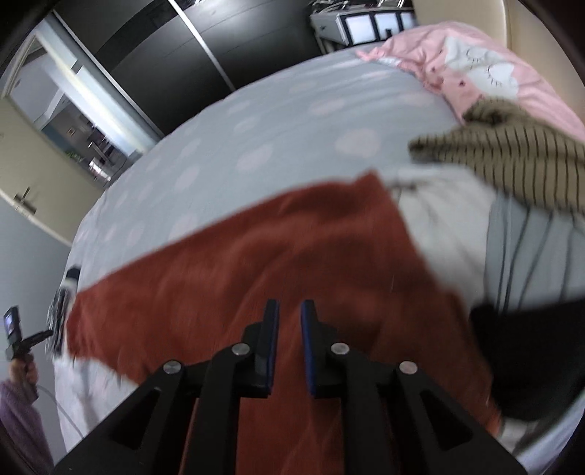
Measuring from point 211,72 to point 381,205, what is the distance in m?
1.646

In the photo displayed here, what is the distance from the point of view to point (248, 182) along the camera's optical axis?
339 mm

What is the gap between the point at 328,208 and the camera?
227 millimetres

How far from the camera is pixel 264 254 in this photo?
23.5 cm

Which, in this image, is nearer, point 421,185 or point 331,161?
point 421,185

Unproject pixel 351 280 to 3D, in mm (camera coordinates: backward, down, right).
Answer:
(-175, 27, 50)

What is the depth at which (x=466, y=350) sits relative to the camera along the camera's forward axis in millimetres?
114

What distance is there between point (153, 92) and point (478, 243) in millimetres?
1913

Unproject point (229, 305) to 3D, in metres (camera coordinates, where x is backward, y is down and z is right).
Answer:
(-0.232, 0.064, -0.066)

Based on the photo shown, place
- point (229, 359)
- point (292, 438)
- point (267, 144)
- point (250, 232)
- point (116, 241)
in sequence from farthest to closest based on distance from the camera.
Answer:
point (116, 241), point (267, 144), point (250, 232), point (292, 438), point (229, 359)

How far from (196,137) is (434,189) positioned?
58.8 cm

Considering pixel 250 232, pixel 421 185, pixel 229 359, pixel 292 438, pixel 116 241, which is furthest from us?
pixel 116 241

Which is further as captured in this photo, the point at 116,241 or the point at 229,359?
the point at 116,241

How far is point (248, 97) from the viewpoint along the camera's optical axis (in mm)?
540

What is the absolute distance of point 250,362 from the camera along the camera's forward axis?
71 mm

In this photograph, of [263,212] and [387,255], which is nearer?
[387,255]

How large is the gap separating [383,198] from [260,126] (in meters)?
0.337

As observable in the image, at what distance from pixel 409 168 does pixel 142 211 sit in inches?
21.97

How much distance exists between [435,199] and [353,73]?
0.446 m

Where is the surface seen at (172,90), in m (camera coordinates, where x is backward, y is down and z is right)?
(-1.173, -1.139, -0.866)

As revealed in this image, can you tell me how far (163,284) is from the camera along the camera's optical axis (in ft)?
0.959

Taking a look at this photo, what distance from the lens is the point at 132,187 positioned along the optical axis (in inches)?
23.04

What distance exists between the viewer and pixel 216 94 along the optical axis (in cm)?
130.7
